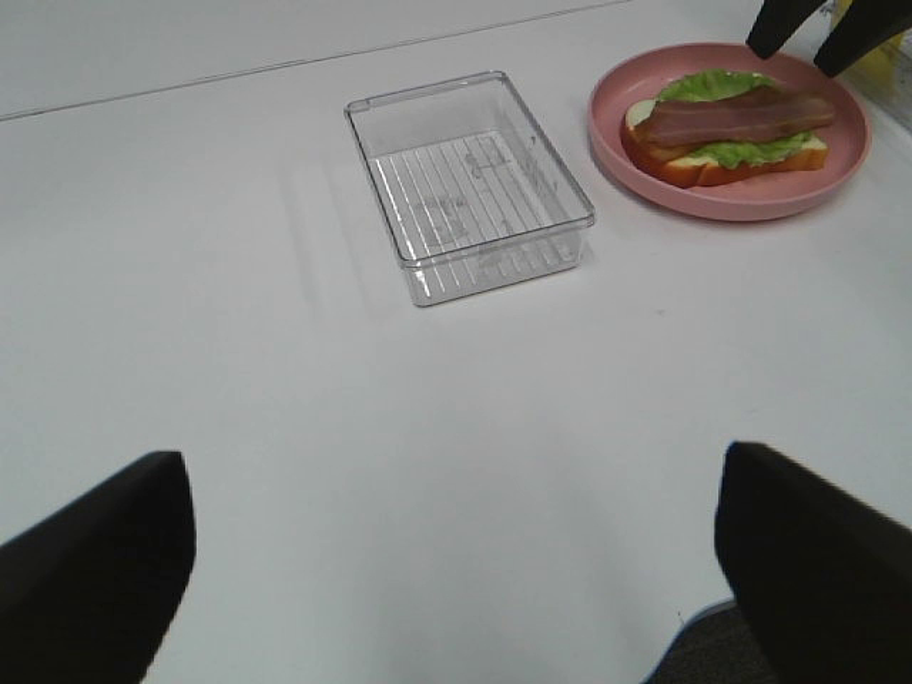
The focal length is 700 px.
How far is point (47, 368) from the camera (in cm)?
45.4
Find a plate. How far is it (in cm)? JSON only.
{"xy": [774, 195], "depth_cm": 52.1}
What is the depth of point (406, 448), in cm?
40.4
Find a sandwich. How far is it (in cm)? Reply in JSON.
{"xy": [720, 127], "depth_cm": 53.1}
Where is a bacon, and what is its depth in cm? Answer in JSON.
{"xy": [764, 114], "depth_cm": 53.7}
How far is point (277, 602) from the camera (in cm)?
35.1
